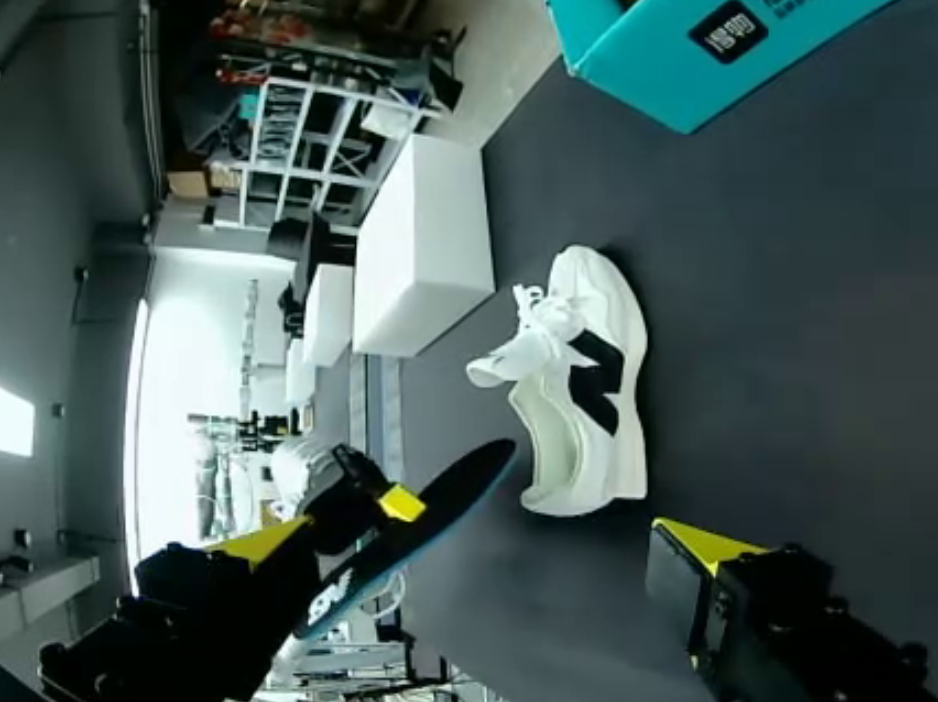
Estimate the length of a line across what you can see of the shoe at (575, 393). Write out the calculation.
True span ≈ 23.4 cm
Opposite edges: (532, 289), (619, 497)
Span in the image = √((619 − 532)² + (497 − 289)²) = 225 px
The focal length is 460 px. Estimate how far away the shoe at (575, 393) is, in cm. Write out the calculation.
Distance from the camera = focal length × true span ÷ span in the image = 460 × 23.4 ÷ 225 = 47.8 cm
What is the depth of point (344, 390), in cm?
174.0
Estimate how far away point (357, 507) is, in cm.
45.0
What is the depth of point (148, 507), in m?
3.54
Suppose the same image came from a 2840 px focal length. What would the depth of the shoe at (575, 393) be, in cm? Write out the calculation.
Distance from the camera = focal length × true span ÷ span in the image = 2840 × 23.4 ÷ 225 = 295.4 cm
